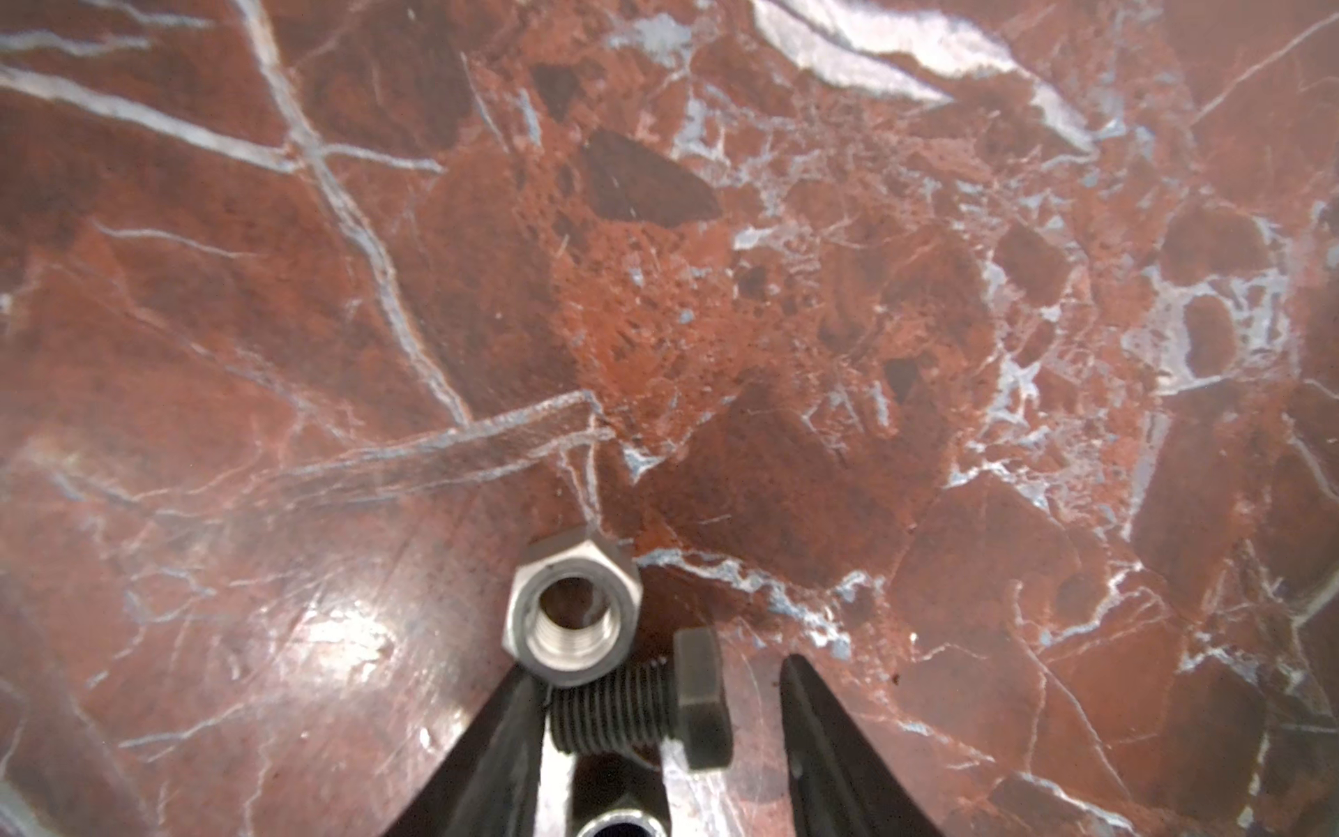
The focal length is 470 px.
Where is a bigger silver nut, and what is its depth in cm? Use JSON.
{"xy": [569, 655], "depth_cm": 9.0}
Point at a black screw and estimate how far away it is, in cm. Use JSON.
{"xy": [653, 702], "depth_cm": 8.7}
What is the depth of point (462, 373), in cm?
9.0
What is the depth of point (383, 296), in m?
0.09
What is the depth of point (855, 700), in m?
0.11
